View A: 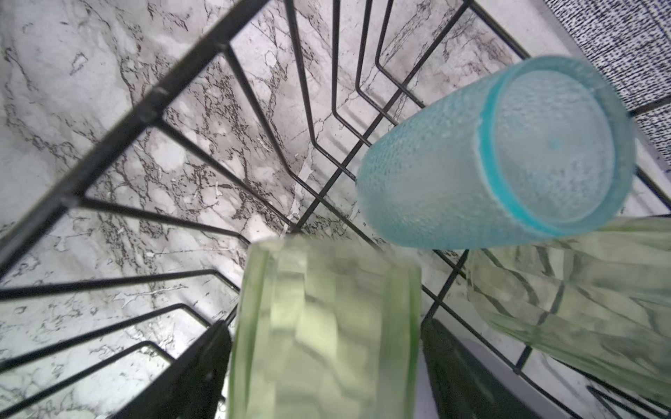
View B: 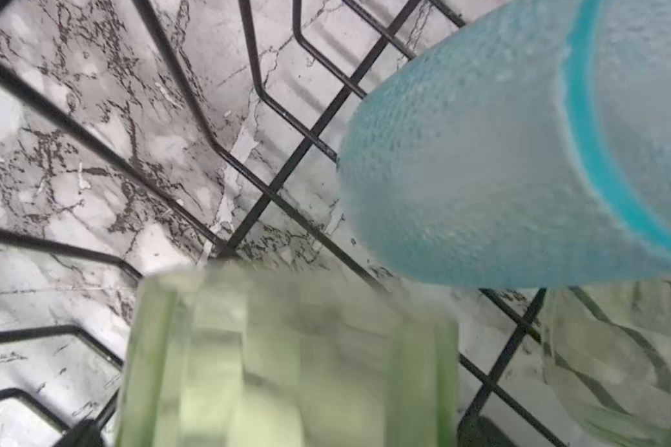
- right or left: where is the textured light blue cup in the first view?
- Right.
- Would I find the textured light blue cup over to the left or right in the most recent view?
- Right.
